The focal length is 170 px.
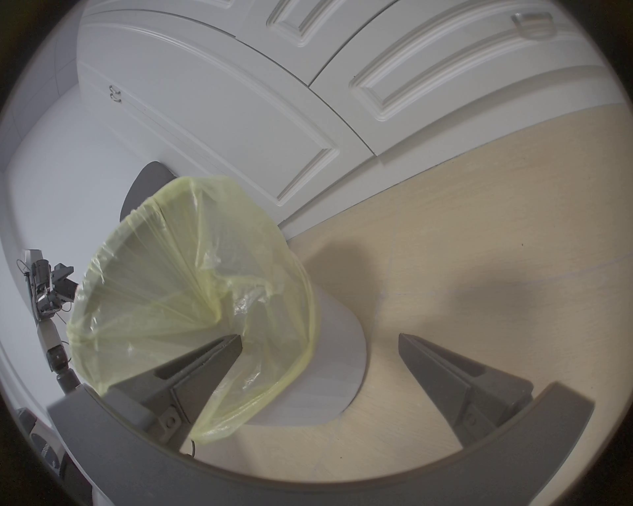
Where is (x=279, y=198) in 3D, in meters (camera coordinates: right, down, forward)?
(-0.122, -0.178, 0.532)

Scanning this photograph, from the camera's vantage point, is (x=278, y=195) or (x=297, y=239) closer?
(x=278, y=195)

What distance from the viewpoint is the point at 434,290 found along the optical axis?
6.43 inches

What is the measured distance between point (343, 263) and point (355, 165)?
0.691 ft

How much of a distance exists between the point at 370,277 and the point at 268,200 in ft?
1.459

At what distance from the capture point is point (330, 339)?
0.148 m

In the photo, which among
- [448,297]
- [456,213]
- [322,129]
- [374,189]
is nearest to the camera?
[448,297]

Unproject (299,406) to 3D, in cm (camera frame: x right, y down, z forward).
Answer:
(-1.5, 13.0, 11.5)

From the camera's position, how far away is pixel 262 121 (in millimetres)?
311

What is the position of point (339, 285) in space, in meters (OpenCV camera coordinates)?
(0.040, 0.057, 0.304)

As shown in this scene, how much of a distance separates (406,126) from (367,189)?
176 millimetres

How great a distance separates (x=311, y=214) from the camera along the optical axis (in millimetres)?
556

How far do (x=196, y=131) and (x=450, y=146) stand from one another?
639 mm

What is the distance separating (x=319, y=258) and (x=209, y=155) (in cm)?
48.3

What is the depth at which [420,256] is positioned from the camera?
20.5 centimetres

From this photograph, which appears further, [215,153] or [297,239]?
[297,239]

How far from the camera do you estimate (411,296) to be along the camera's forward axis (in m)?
0.182

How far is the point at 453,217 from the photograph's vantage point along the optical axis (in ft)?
0.621

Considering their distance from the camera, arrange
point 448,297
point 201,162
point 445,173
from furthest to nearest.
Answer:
point 201,162, point 445,173, point 448,297

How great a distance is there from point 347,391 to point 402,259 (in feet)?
0.591

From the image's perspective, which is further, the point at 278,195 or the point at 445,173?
the point at 278,195

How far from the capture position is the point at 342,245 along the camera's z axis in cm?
37.9

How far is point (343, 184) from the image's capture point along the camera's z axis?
1.324 feet
